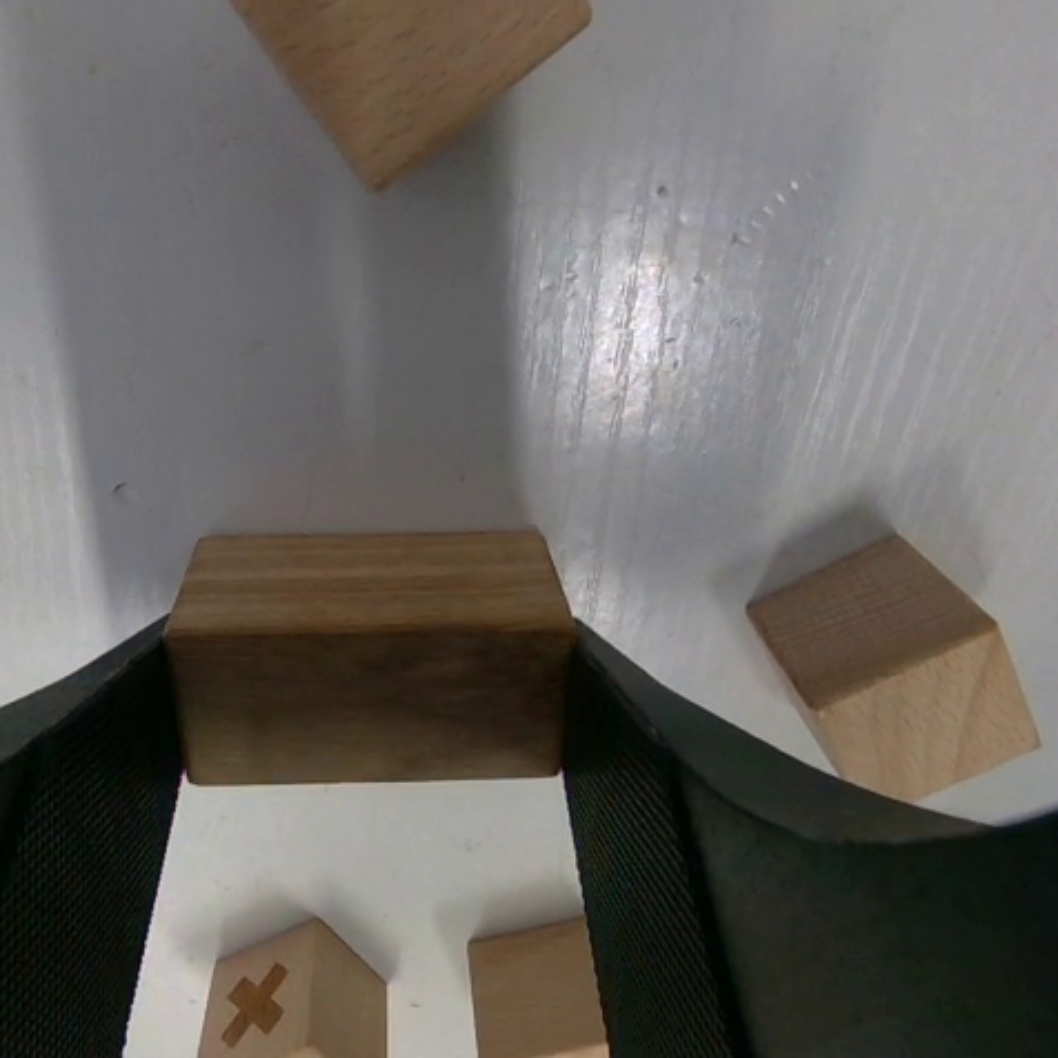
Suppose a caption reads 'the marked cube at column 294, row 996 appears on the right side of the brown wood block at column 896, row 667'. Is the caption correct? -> no
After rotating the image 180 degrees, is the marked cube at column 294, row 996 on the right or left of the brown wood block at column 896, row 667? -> right
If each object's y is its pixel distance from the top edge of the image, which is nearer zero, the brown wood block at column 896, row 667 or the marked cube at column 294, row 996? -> the brown wood block
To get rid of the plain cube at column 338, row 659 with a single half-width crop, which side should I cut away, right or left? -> left
